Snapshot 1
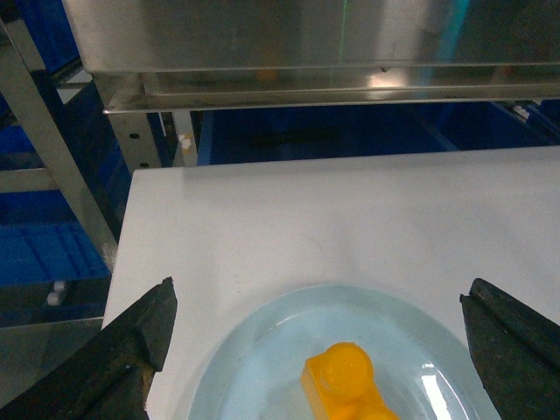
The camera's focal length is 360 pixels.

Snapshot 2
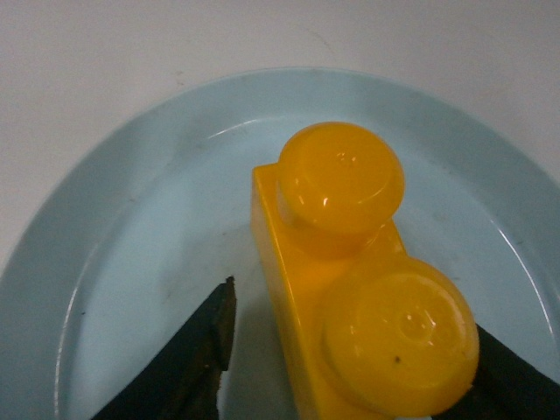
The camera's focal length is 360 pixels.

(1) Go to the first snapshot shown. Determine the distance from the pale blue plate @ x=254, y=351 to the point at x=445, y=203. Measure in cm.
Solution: It comes to 22.7 centimetres.
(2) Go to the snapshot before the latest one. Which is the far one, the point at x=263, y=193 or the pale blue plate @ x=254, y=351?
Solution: My answer is the point at x=263, y=193.
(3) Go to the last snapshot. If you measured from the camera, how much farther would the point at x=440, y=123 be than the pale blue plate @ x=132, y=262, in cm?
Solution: by 2.4 centimetres
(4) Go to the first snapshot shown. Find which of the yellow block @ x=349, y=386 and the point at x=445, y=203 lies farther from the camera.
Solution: My answer is the point at x=445, y=203.
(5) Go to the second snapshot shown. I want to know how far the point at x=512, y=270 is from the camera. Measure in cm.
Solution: It's about 12.4 centimetres away.
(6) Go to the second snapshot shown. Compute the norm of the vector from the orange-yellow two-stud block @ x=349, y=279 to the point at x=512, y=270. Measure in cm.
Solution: approx 8.6 centimetres
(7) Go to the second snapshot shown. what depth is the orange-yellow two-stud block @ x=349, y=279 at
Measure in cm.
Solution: Its depth is about 7.0 centimetres.
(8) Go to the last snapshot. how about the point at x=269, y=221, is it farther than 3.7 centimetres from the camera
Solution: yes
